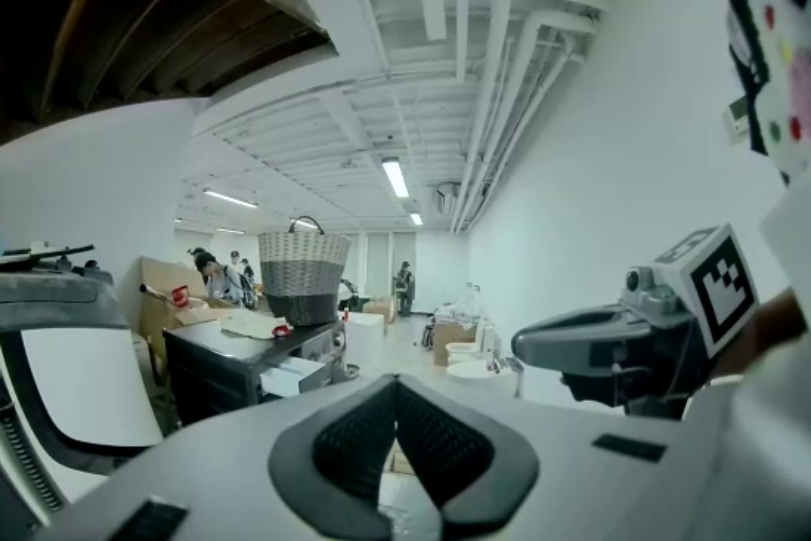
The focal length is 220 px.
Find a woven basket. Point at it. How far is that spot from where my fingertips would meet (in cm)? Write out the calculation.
Where the fingertips would meet: at (405, 366), depth ≈ 11.0 cm
Woven basket: at (303, 272), depth ≈ 89.8 cm
Ahead = object depth − fingertip depth = 89.8 − 11.0 = 78.8 cm
Right of the fingertips ≈ -37.3 cm
Down from the fingertips ≈ -1.8 cm
Total distance = √(ahead² + right² + down²) = √(78.8² + (-37.3)² + (-1.8)²) = 87.2 cm
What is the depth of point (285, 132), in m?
2.197
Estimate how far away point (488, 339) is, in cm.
249.1
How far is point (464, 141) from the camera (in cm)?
222.5
